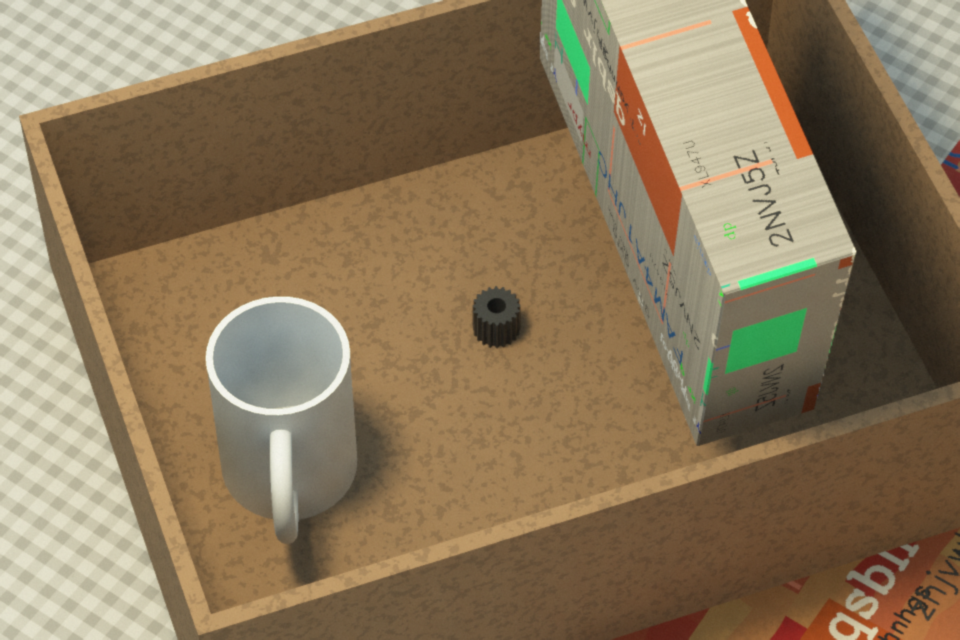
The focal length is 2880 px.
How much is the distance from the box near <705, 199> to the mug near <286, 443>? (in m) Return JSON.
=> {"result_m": 0.24}
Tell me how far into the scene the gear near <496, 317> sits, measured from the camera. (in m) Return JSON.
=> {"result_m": 1.42}
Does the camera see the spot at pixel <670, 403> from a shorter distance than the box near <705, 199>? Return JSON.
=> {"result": false}
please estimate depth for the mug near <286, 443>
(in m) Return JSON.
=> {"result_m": 1.31}
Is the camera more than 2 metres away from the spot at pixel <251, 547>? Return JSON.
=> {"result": false}
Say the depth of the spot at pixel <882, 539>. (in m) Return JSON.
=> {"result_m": 1.36}
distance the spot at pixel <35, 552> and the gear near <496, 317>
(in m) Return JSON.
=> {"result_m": 0.25}
